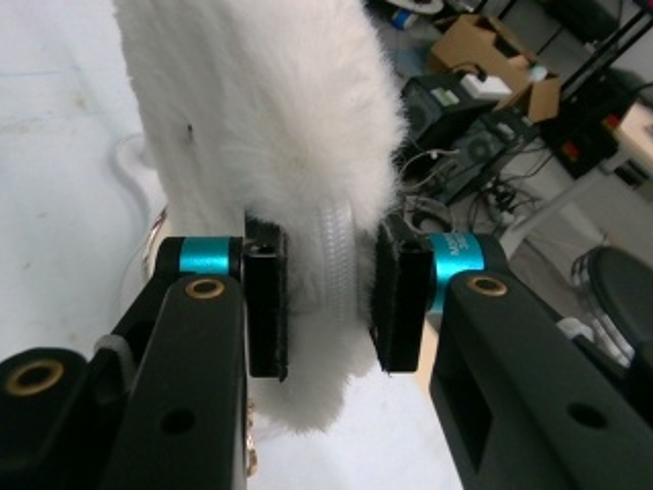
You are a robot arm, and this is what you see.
The estimated depth of the spot at <621, 243> from the camera is 154 cm.
The range from the camera to the spot at <60, 158> is 32 cm.
The z-distance from the camera to the spot at <419, 23> is 267 cm.
